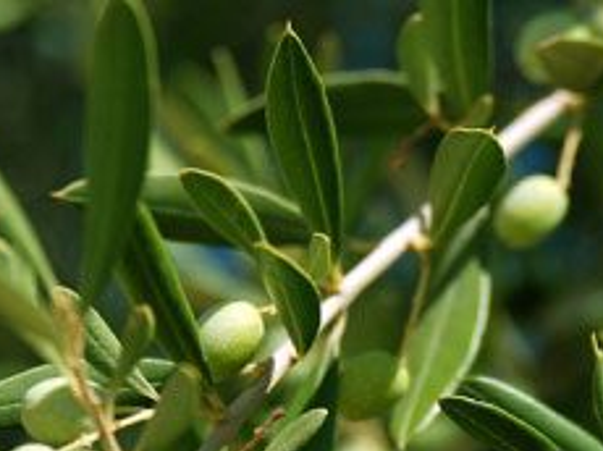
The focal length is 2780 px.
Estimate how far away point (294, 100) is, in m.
0.525
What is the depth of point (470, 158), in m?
0.521
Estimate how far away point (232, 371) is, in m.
0.504
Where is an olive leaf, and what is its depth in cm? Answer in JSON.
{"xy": [305, 135], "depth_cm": 52.5}
